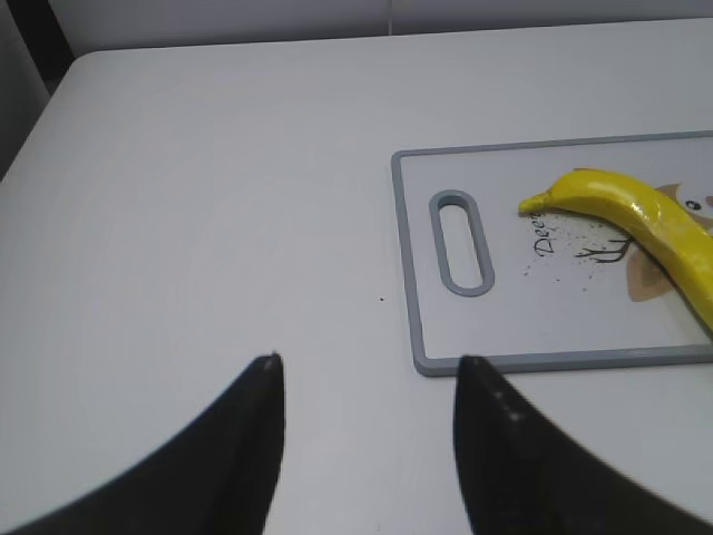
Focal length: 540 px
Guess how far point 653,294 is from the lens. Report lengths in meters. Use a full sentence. Point 653,294 appears at a camera distance of 0.393 meters.
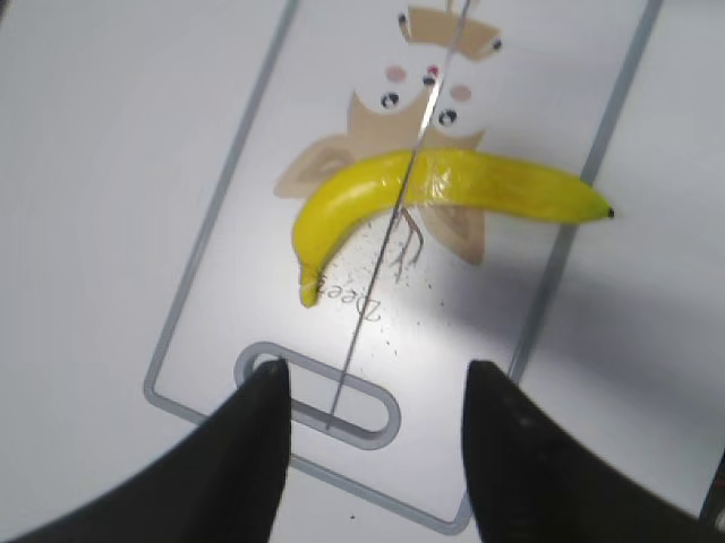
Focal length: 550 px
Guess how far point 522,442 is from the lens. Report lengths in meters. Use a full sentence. Point 522,442 appears at a camera distance of 0.095 meters.
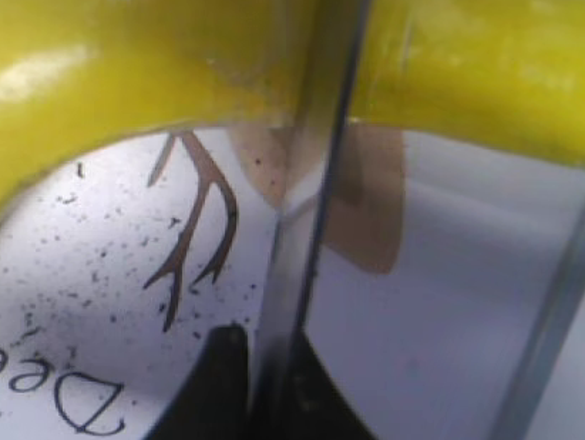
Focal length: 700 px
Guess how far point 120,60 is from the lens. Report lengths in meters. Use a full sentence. Point 120,60 appears at a camera distance of 0.112 meters.
